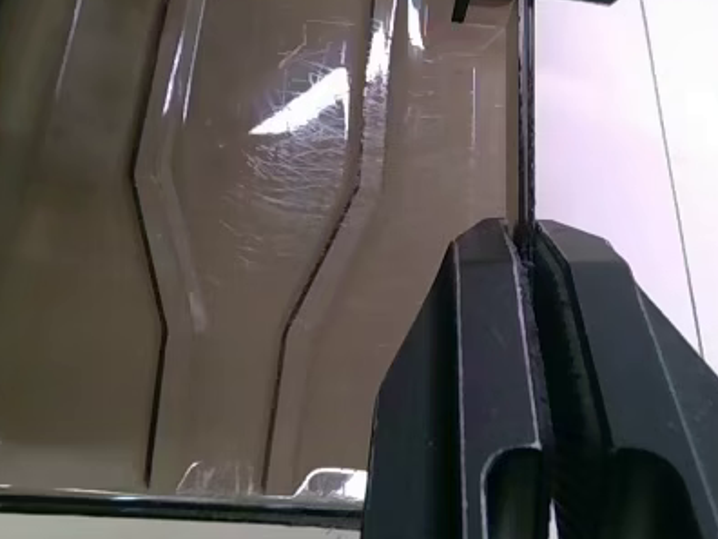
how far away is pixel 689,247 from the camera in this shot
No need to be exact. ~269 millimetres
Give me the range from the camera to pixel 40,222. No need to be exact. ~122 millimetres
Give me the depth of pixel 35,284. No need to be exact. ~119 millimetres
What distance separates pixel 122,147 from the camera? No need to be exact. ~127 millimetres
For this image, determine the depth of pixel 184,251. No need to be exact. ~123 millimetres
